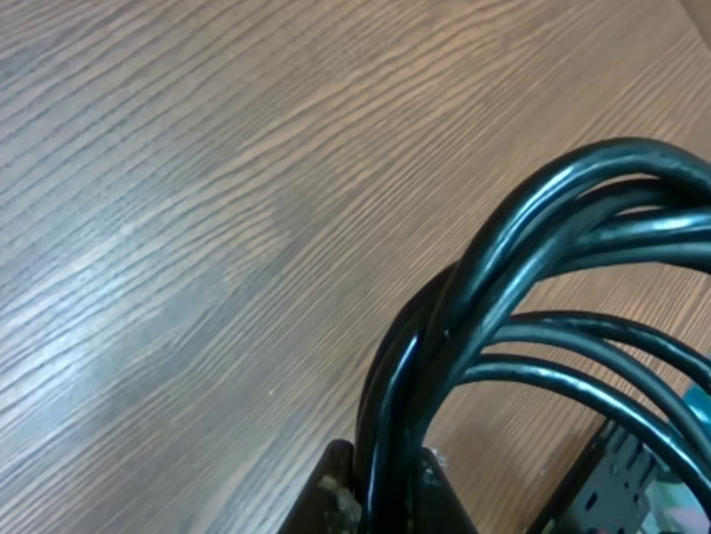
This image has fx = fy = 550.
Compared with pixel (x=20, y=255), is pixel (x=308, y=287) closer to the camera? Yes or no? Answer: No
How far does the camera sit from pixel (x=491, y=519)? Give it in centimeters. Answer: 41.2 cm
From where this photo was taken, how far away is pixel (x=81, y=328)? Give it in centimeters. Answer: 33.3 cm
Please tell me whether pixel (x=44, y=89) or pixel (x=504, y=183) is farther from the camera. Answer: Pixel (x=504, y=183)
